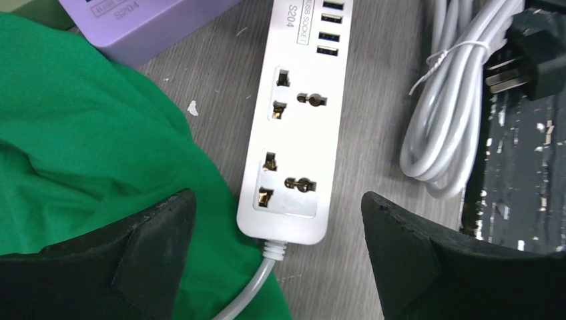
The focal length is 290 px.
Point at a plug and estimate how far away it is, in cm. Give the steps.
Position in the image: (533, 73)
Edge pixels: (525, 35), (525, 95)
Apparent span = 95 − 35 = 60 px
Actual span ≈ 3.8 cm
Distance from the camera = focal length × actual span / apparent span = 290 × 3.8 / 60 = 18.4 cm
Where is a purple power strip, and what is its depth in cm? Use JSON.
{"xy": [132, 28], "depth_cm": 16.5}
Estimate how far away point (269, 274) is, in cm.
16.7
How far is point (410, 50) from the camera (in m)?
0.207
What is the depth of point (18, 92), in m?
0.144
